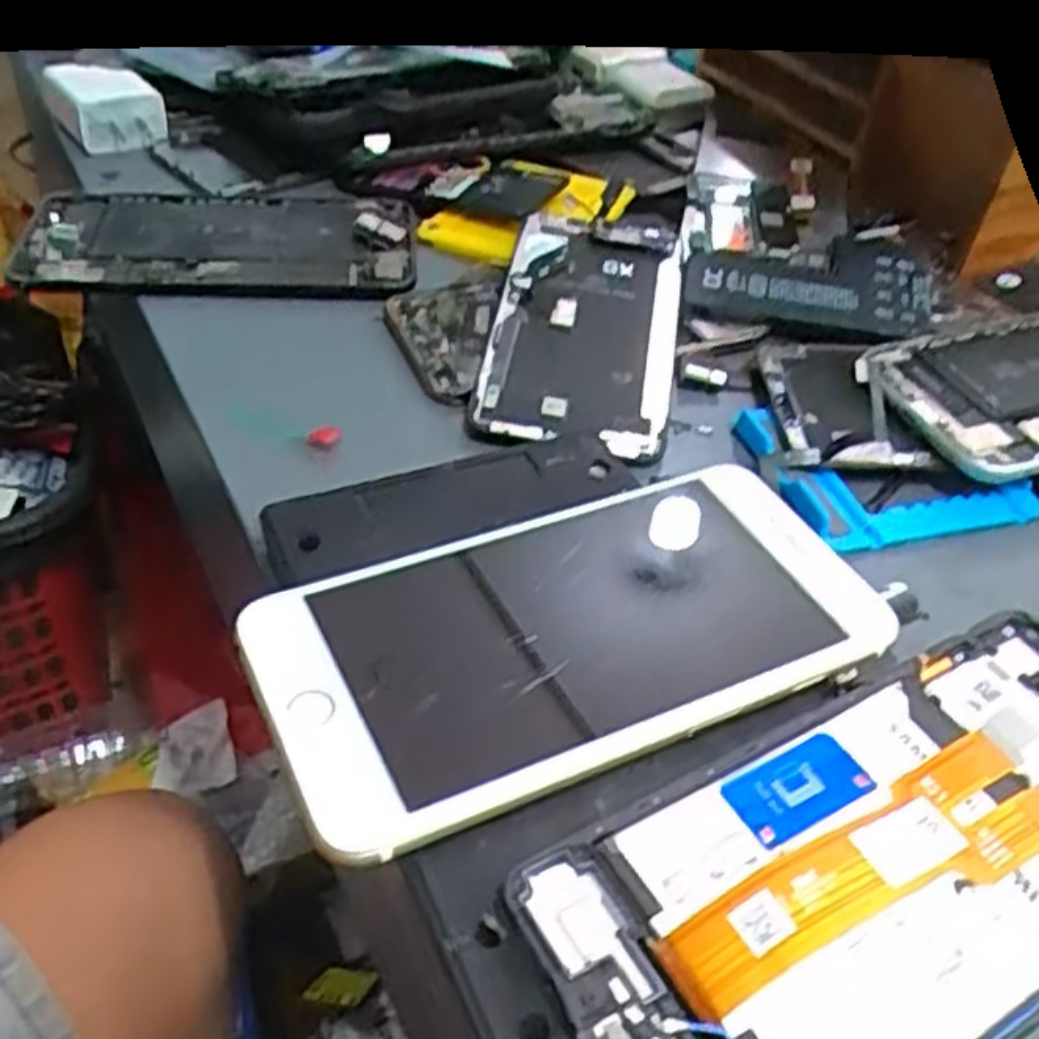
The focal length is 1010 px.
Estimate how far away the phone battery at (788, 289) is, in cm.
40.1
